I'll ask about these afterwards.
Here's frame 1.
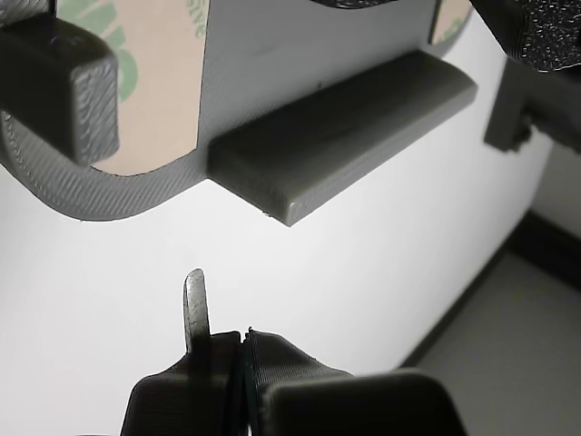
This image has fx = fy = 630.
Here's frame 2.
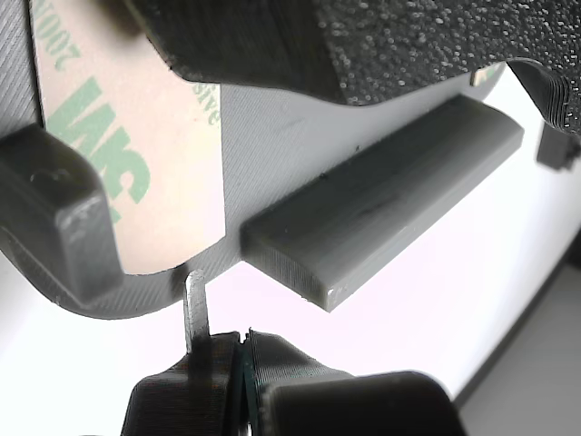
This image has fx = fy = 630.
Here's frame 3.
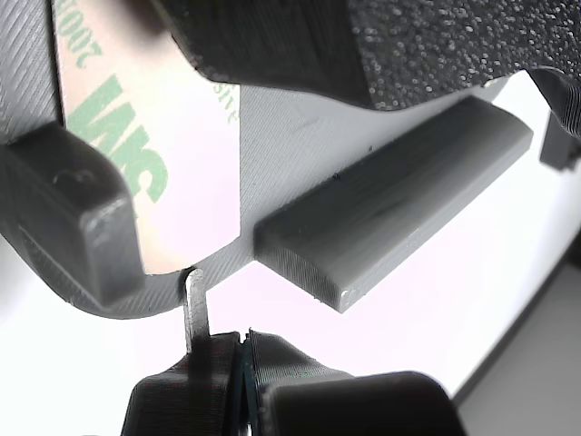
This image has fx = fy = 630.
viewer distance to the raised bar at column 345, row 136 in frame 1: 5 inches
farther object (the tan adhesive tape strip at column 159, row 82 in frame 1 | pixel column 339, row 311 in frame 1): pixel column 339, row 311 in frame 1
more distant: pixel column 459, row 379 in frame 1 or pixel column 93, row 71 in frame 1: pixel column 459, row 379 in frame 1
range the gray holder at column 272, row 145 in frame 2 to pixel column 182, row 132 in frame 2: 1 inch
